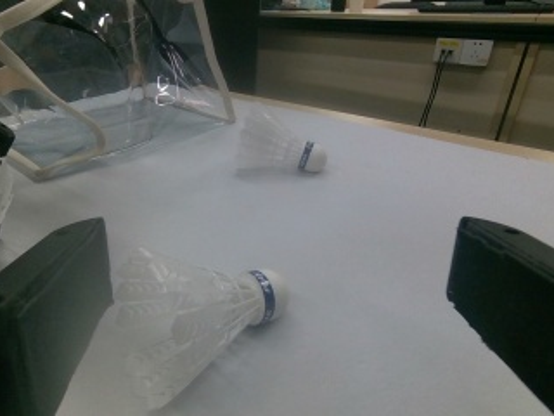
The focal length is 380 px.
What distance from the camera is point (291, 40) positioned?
71.52 inches

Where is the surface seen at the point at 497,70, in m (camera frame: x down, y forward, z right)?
(-0.493, 1.408, 0.786)

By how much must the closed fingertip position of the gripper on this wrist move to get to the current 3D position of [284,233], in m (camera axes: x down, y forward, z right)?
(0.011, 0.149, 0.006)

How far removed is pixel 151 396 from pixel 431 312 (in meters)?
0.142

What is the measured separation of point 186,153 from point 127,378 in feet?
0.862

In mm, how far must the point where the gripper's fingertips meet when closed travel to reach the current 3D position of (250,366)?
85

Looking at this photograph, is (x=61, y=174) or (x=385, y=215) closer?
(x=385, y=215)

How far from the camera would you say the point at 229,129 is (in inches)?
17.80

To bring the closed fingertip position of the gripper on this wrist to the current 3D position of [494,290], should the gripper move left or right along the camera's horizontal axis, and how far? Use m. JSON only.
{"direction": "right", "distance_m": 0.044}

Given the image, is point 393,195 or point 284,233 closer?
point 284,233

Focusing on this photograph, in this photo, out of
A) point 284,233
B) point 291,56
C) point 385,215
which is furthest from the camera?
point 291,56

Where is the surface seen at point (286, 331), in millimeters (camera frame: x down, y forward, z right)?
(61, 186, 4)

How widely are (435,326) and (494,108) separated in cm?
152.5

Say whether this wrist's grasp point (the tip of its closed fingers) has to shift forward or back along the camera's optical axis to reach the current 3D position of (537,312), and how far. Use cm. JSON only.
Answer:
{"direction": "back", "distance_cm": 4.4}

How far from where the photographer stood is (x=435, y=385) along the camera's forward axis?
163 millimetres

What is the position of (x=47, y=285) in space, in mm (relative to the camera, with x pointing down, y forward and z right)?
(12, 57, -37)

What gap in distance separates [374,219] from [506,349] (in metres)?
0.205

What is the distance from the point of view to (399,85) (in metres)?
1.617

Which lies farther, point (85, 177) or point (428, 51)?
point (428, 51)

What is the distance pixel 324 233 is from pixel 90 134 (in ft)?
1.009

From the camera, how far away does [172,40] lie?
1.318 ft

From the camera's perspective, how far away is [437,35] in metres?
1.462

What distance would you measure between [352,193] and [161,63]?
0.251m

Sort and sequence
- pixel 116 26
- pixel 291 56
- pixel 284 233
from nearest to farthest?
1. pixel 284 233
2. pixel 116 26
3. pixel 291 56

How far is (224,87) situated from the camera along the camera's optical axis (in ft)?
1.490

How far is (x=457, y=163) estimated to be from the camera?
37.3 centimetres

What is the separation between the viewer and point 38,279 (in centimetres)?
5.7
